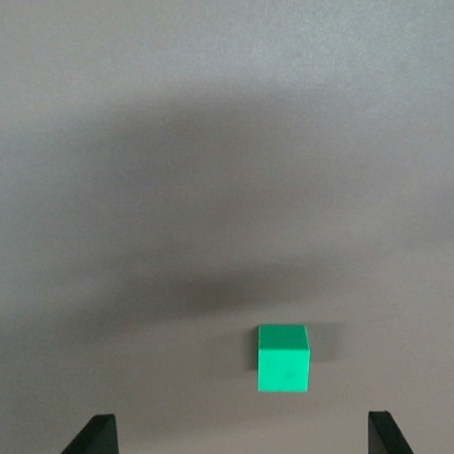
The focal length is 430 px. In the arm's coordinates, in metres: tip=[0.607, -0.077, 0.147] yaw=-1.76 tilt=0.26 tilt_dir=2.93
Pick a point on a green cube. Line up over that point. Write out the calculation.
Green cube: pixel (284, 360)
Spot straight below the gripper: (255, 271)
Gap right in the picture ≈ 0.019 m
Gap up in the picture ≈ -0.053 m
Picture right, in the arm's axes = (cos(yaw), sin(yaw)) = (cos(-1.76), sin(-1.76)) = (-0.188, -0.982)
Picture up, in the arm's axes = (-sin(yaw), cos(yaw)) = (0.982, -0.188)
Move = gap right × picture right + gap up × picture up = 0.019 × (-0.188, -0.982) + (-0.053) × (0.982, -0.188) = (-0.056, -0.009) m
New position = tip + move = (0.607, -0.077) + (-0.056, -0.009) = (0.551, -0.086) m
Distance to move = √((-0.056)² + (-0.009)²) = 0.057 m
Lined up before the move (within 0.02 m)? 0.057 ≥ 0.02, so no
